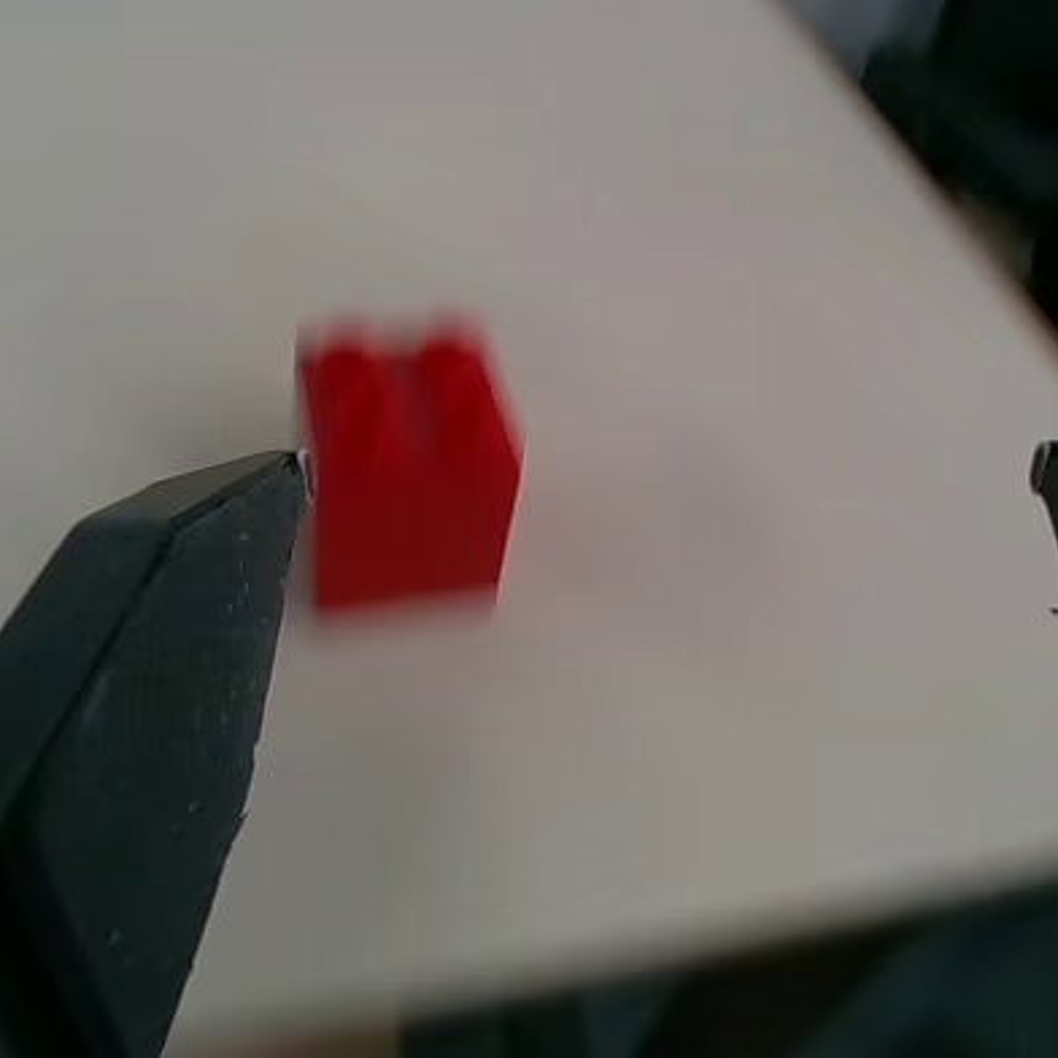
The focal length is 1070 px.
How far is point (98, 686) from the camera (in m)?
0.062
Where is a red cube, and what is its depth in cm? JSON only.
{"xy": [416, 462], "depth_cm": 15.3}
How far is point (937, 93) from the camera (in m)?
0.793
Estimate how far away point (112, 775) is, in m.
0.063
